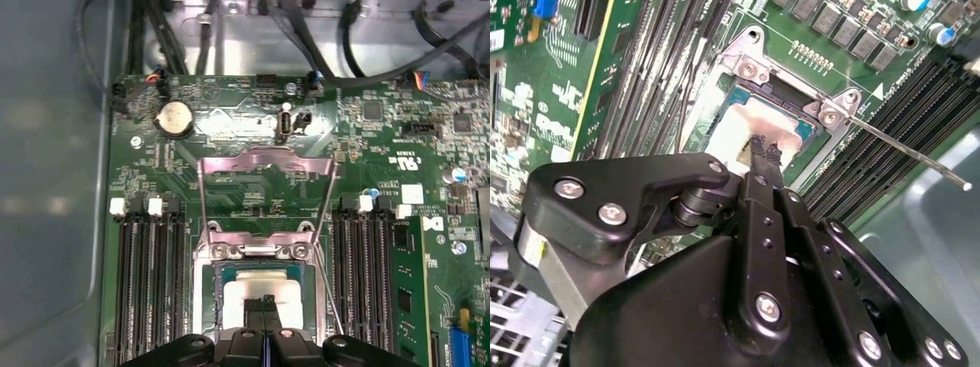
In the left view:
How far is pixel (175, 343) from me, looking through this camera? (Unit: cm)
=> 9.8 cm.
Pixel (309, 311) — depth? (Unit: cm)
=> 17.3 cm.
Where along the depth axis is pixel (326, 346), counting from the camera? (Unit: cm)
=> 10.3 cm.
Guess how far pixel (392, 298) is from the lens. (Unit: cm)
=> 17.1 cm.
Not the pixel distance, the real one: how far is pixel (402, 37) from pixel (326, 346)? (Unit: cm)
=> 21.1 cm.
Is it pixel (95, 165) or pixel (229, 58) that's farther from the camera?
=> Pixel (229, 58).
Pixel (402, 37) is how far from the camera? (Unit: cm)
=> 21.2 cm.
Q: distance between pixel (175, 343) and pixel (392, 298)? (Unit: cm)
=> 13.0 cm.
